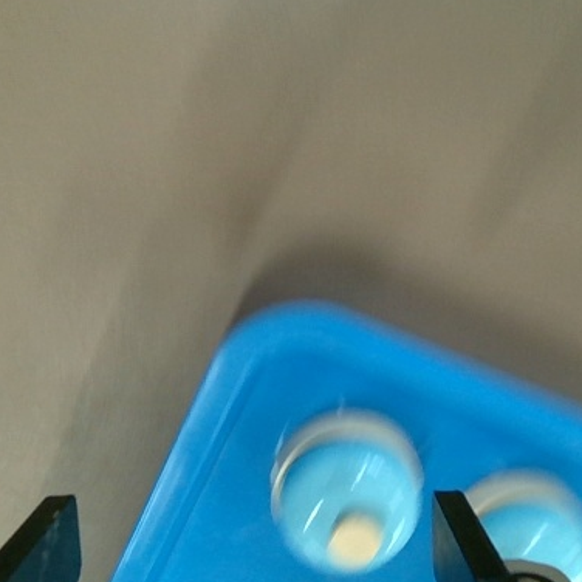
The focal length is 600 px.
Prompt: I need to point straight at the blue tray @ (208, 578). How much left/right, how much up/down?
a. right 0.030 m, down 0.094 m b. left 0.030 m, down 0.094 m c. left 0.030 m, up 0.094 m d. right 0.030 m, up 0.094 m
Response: b

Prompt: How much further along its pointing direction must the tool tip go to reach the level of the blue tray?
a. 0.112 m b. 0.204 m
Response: a

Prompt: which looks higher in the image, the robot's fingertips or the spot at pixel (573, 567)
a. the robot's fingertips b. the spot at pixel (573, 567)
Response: a

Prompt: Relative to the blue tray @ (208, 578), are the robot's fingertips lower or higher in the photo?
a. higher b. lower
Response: a

